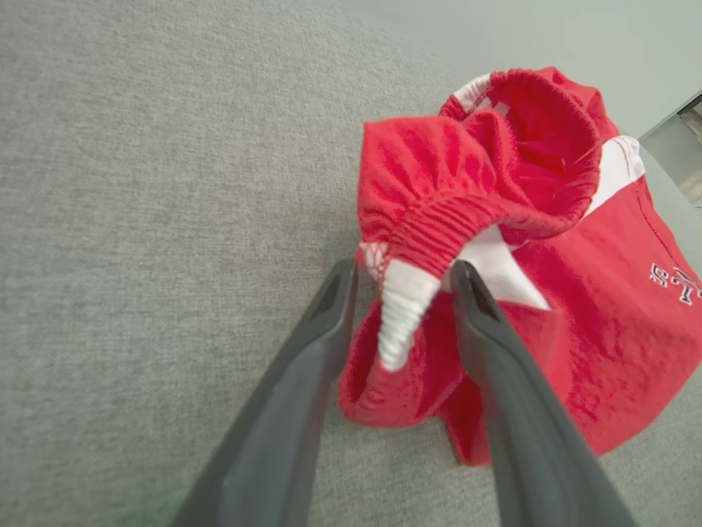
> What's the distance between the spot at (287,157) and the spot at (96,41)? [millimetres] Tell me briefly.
About 86 millimeters, straight-line.
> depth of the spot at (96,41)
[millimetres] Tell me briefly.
143 millimeters or so.
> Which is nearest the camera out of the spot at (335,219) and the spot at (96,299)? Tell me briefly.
Going with the spot at (96,299).
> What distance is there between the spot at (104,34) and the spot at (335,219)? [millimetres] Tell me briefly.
Around 120 millimeters, point to point.
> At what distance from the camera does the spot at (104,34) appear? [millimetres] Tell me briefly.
147 millimeters.
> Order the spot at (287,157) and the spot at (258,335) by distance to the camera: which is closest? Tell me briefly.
the spot at (258,335)
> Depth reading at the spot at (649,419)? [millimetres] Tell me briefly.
Estimated at 119 millimeters.
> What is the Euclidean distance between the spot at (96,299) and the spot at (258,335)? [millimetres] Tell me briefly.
About 43 millimeters.
